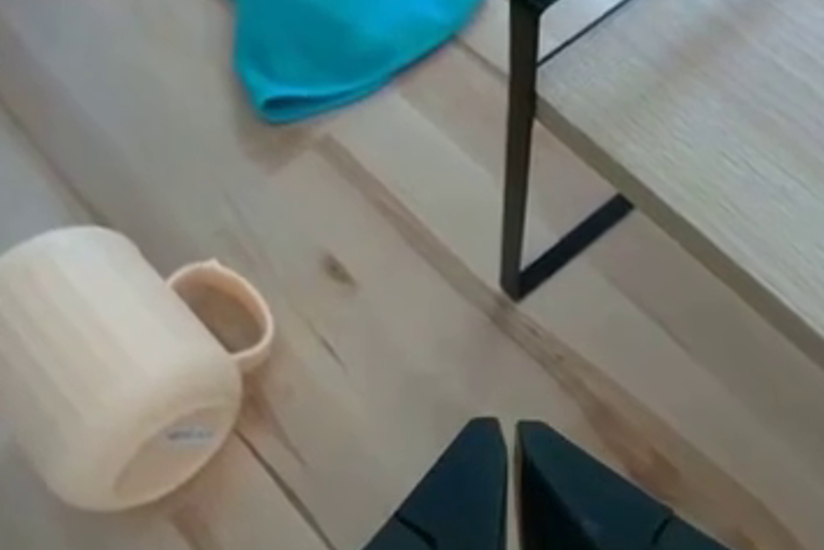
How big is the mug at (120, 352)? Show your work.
True span ≈ 11.1 cm
Endpoints: (25, 242), (210, 455)
Span in pixels = sqrt((210 - 25)^2 + (455 - 242)^2) = 282 px
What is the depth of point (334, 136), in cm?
40.5
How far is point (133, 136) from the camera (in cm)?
41.1
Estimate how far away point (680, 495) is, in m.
0.321
